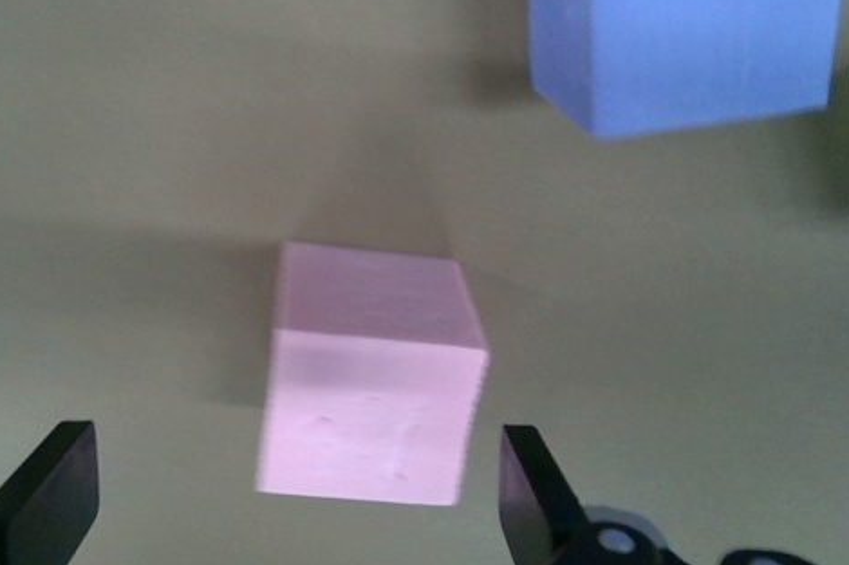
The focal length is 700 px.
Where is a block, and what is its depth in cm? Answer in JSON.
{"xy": [378, 342], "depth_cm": 19.1}
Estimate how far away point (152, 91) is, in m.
0.23
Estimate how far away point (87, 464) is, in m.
0.15
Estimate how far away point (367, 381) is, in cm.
19.6
